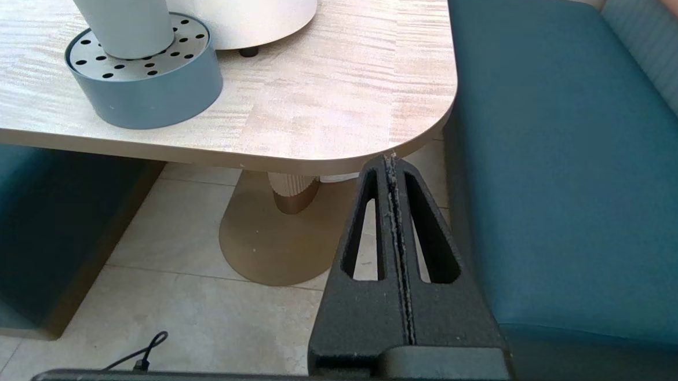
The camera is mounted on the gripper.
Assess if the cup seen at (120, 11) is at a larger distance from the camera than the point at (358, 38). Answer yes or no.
no
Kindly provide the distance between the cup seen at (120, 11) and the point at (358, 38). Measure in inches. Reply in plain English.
Roughly 9.5 inches in a straight line.
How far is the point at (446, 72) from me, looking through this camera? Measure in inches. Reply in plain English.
Close to 15.3 inches.
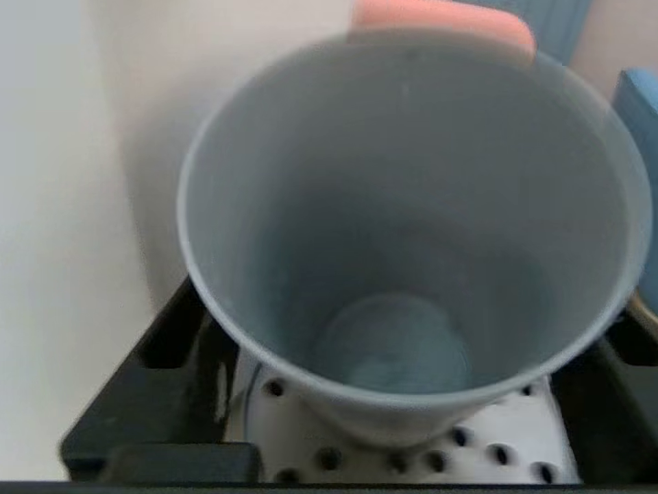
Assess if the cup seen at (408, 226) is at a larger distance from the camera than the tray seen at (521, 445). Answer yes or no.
no
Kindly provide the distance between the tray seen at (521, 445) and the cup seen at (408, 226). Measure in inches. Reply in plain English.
Roughly 3.7 inches in a straight line.
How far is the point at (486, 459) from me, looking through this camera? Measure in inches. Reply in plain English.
Close to 6.1 inches.
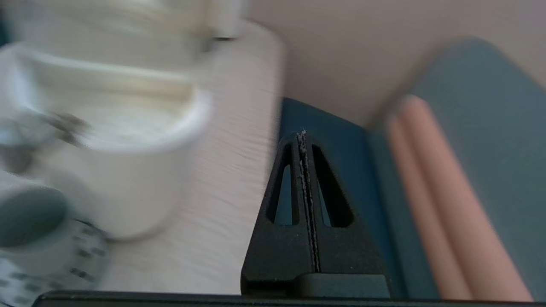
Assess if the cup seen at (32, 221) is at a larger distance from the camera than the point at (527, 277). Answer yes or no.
no
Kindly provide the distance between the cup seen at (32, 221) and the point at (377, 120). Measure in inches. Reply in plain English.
Roughly 52.2 inches in a straight line.
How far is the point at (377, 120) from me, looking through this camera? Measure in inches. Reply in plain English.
Close to 52.9 inches.
